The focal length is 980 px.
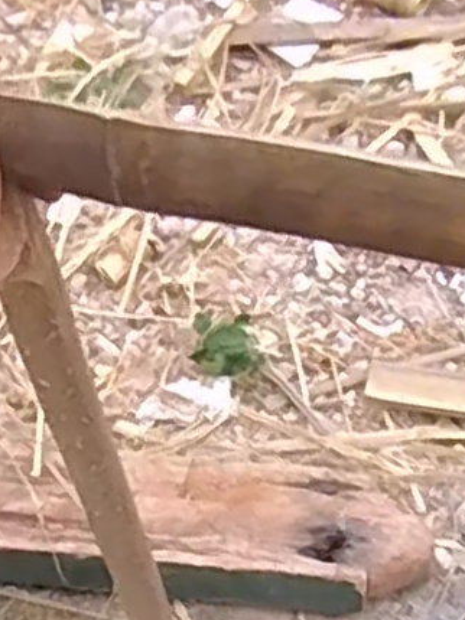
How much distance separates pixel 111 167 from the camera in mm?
352

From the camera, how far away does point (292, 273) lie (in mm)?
981

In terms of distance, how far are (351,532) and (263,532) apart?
69 mm

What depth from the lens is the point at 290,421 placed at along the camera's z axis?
0.869 m

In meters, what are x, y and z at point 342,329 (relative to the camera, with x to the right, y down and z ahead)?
(0.104, 0.020, 0.931)

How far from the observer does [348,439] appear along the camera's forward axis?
2.777 ft

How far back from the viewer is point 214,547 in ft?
2.422

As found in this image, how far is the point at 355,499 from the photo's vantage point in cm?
77.2

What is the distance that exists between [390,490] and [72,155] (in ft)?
1.757

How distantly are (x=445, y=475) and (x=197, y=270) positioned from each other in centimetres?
31.5

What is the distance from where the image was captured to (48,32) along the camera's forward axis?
4.059ft

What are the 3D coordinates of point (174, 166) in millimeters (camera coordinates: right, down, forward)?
(-20, -48, 346)

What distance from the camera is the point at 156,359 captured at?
2.997 ft

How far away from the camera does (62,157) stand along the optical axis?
1.171 feet

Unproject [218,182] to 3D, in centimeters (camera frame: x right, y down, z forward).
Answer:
(-0.5, -4.2, 34.4)
